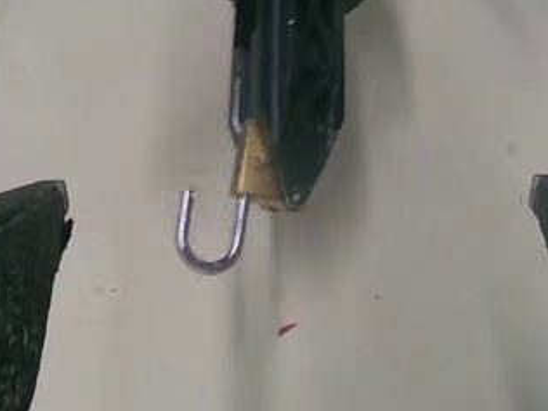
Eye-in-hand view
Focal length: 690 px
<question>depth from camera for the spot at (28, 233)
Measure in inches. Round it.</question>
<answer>3 in.</answer>
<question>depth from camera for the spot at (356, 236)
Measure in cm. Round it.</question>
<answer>23 cm.</answer>
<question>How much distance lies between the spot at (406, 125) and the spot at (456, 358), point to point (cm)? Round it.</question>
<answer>9 cm.</answer>
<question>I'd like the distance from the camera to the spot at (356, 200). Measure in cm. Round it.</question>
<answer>24 cm.</answer>
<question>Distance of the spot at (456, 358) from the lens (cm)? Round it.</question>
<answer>20 cm.</answer>
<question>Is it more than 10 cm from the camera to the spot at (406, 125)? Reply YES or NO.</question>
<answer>YES.</answer>
